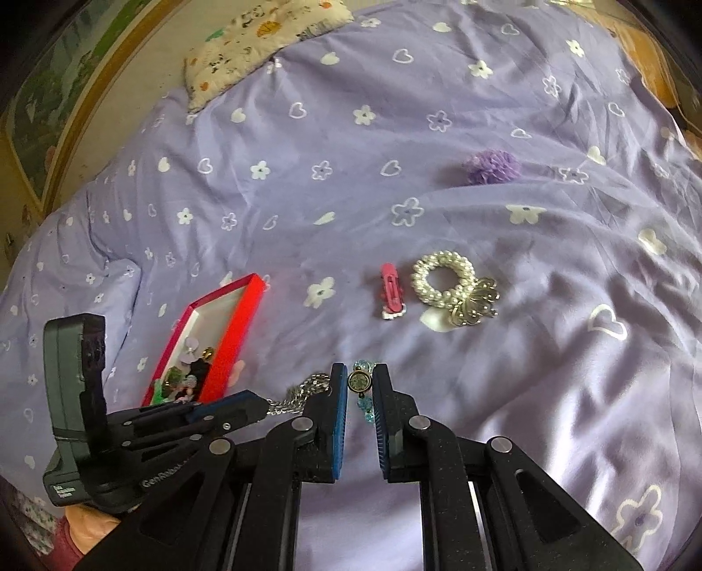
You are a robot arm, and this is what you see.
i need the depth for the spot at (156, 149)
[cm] It's 46 centimeters away.
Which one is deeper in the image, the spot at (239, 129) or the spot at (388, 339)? It's the spot at (239, 129).
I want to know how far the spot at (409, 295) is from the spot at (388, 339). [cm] Around 5 centimeters.
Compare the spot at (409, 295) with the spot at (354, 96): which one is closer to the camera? I'd say the spot at (409, 295).
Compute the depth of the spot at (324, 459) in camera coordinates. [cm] About 7 centimeters from the camera.
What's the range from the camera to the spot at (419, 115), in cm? Roughly 39 centimeters from the viewpoint.
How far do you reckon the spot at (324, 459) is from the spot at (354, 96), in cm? Best guess: 56 centimeters.
